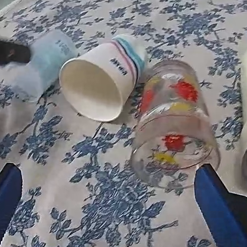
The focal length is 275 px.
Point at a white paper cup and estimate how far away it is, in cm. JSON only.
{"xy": [101, 83], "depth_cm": 25.6}
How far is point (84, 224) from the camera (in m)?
0.196
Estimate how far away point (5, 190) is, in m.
0.097
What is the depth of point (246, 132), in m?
0.173
